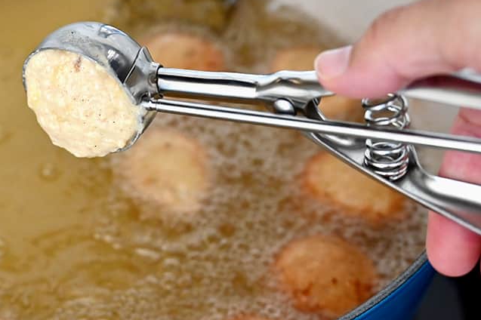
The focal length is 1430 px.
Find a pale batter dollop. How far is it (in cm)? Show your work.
Location: (80, 103)
Endpoints: (28, 61), (128, 143)
Size in the image = √((128 − 28)² + (143 − 61)²) = 129 px
Physical size ≈ 4.0 cm
Distance from the camera = focal length × physical size / size in the image = 1430 × 4.0 / 129 = 44.3 cm
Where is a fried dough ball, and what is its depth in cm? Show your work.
Location: (349, 189)
Endpoints: (305, 167), (400, 212)
Size in the image = √((400 − 305)² + (212 − 167)²) = 105 px
Physical size ≈ 3.9 cm
Distance from the camera = focal length × physical size / size in the image = 1430 × 3.9 / 105 = 53.1 cm
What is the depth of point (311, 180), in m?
0.53
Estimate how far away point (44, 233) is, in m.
0.52
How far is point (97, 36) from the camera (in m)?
0.44
